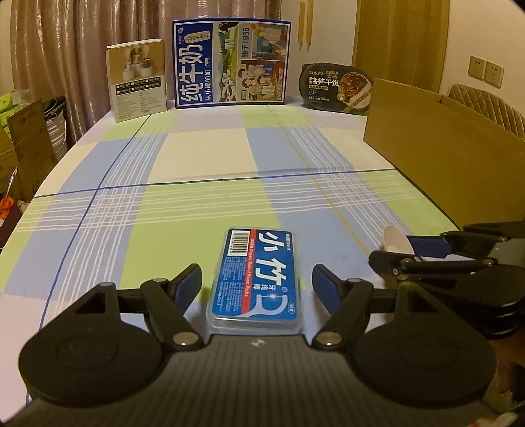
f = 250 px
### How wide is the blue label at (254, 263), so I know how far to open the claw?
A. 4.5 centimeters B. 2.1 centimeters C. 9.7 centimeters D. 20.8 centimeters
A

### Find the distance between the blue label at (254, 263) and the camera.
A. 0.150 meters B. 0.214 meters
A

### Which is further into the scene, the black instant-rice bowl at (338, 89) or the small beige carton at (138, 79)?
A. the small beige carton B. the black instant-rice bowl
B

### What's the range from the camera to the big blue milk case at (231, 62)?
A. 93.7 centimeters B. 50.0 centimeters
B

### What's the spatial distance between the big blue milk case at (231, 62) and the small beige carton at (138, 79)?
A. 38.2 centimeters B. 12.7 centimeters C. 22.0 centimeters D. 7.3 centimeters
C

